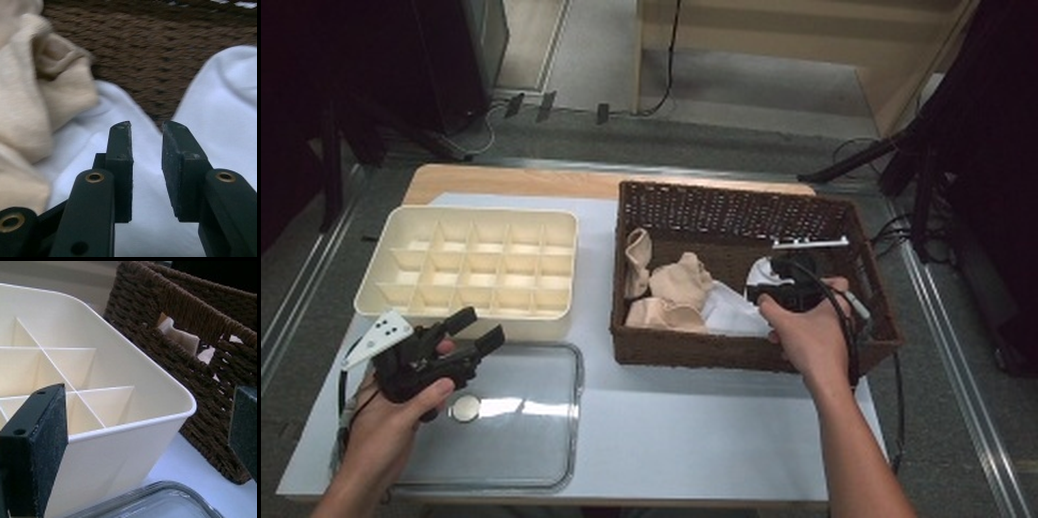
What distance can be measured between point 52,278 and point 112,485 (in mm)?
1534

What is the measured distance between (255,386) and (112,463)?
142 millimetres

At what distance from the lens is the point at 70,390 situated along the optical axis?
212 millimetres

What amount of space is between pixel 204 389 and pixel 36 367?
15.7 centimetres

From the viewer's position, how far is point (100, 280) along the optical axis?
1.680m

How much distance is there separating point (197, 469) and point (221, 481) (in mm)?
25

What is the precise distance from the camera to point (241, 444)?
98mm

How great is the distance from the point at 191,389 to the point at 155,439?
125 millimetres

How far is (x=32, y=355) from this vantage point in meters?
0.238

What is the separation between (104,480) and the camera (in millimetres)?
173

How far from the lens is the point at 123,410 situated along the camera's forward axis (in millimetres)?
250

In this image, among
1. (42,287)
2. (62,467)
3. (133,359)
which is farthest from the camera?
(42,287)

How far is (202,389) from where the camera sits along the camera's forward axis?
0.910ft

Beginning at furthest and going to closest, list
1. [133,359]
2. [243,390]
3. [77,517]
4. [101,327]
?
1. [101,327]
2. [133,359]
3. [77,517]
4. [243,390]

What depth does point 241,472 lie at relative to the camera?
0.253 meters

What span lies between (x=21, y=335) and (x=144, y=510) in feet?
0.626

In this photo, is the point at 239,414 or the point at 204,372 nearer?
the point at 239,414

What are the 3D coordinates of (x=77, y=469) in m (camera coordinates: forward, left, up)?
(0.146, 0.027, -0.042)

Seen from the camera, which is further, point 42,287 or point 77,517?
point 42,287

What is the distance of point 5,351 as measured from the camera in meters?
0.222

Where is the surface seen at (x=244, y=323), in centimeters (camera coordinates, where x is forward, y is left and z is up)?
(57.2, -22.8, 12.9)

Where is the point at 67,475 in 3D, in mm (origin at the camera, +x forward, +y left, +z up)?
(144, 31, -44)

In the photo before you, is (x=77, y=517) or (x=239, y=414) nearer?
(x=239, y=414)
